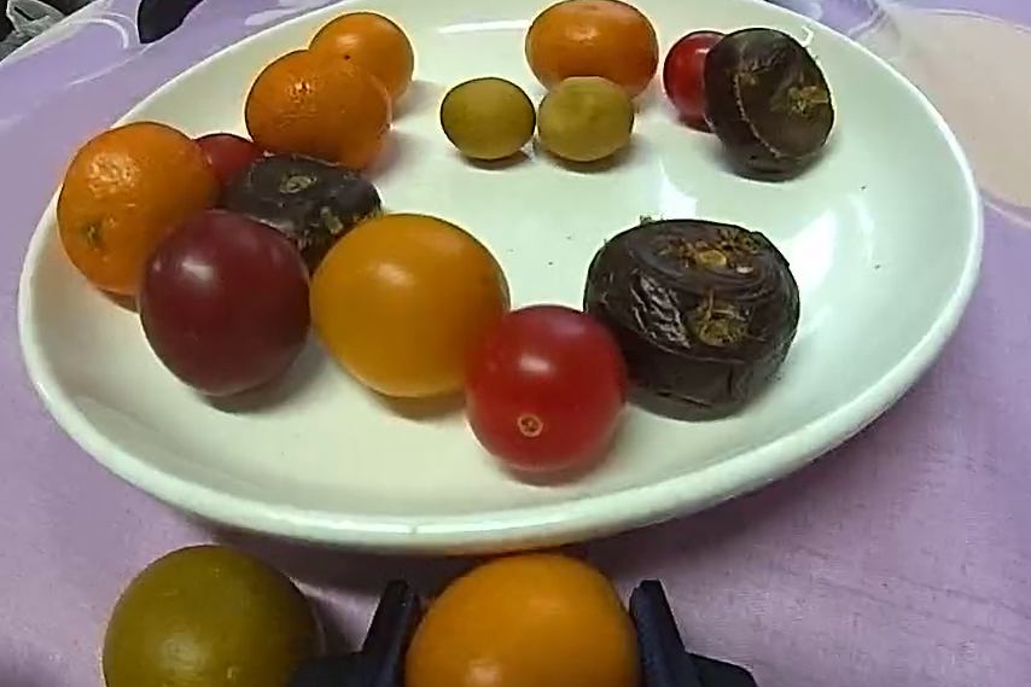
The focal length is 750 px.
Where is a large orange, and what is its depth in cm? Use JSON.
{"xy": [524, 679], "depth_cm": 9.3}
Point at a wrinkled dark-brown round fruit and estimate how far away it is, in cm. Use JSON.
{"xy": [699, 303], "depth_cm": 13.2}
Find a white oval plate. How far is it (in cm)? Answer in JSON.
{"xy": [880, 232], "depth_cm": 17.3}
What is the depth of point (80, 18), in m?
0.388
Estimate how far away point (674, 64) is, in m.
0.211
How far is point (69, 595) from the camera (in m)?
0.138
